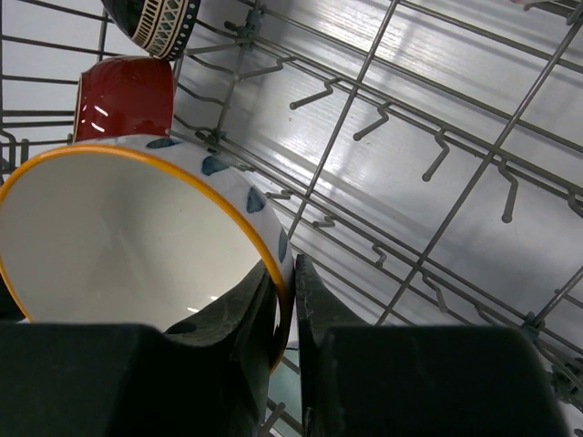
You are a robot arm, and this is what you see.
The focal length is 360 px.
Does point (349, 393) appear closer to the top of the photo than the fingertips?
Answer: no
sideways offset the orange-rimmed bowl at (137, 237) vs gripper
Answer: 7.0 cm to the left
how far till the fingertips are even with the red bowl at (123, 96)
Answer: 16.7 cm
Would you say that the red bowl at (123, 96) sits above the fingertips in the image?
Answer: yes
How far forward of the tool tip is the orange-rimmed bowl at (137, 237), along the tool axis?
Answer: 1.7 cm
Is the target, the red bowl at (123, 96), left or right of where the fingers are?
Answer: left
